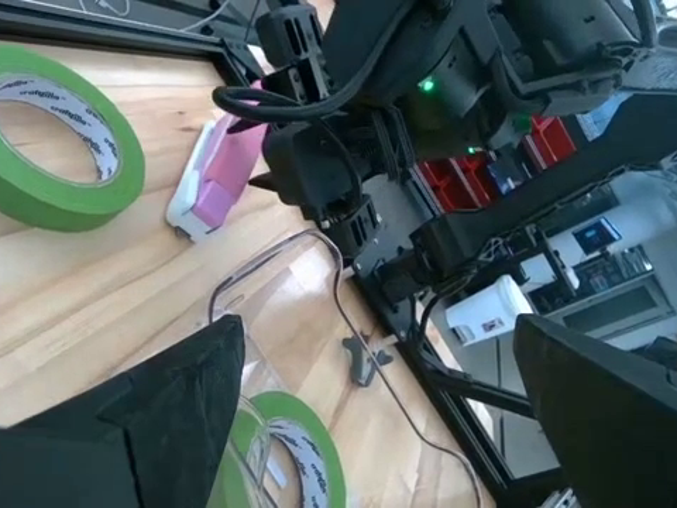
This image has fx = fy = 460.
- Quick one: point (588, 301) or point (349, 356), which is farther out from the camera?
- Point (588, 301).
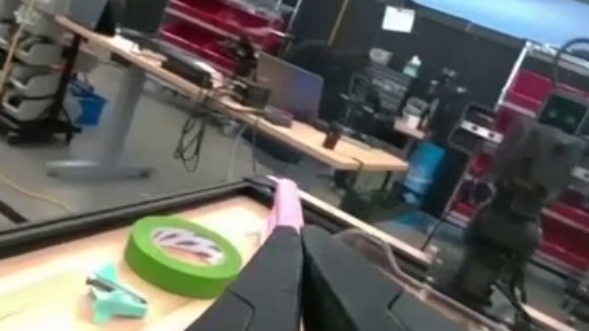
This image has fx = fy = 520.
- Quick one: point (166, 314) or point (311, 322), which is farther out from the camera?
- Point (166, 314).
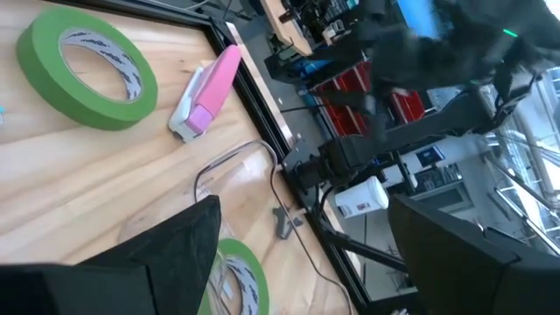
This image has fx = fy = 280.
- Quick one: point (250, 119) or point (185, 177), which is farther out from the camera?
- Point (250, 119).
